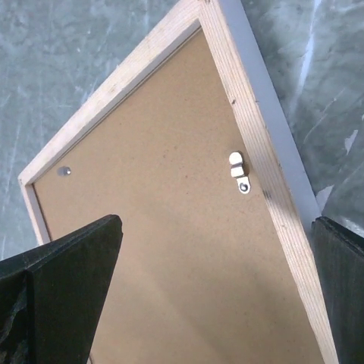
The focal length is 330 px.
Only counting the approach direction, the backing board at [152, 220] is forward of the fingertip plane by 0.059 m.
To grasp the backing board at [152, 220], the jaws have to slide left.
